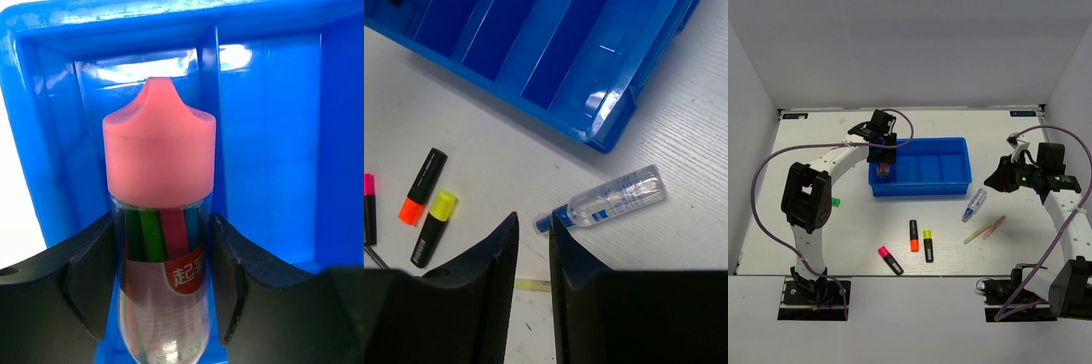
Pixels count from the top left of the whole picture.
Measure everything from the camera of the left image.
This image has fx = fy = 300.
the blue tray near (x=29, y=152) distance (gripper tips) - 6.9 cm
